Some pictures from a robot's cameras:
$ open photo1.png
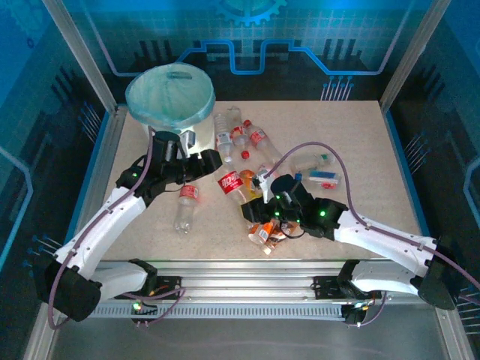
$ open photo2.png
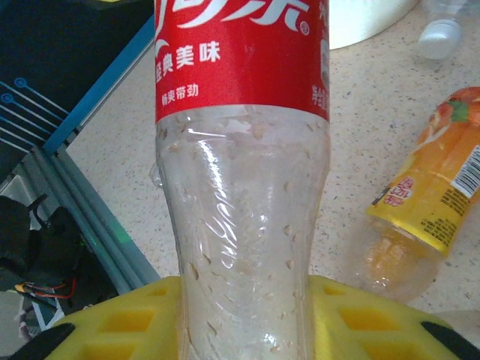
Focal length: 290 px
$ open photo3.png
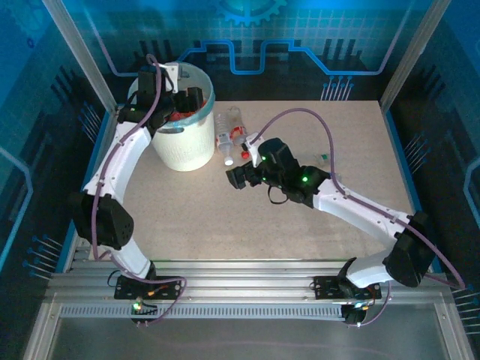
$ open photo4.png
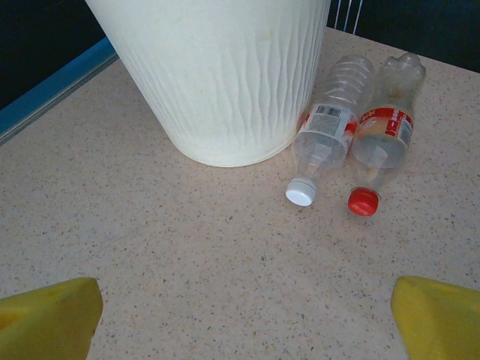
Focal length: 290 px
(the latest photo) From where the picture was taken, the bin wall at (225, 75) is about 259 millimeters away.
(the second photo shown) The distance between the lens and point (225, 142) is 65 millimeters.
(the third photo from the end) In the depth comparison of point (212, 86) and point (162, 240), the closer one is point (212, 86).
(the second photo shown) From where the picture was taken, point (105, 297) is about 353 millimeters away.
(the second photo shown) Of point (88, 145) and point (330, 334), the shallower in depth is point (330, 334).
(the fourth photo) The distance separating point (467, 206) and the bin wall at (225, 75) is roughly 310 millimeters.
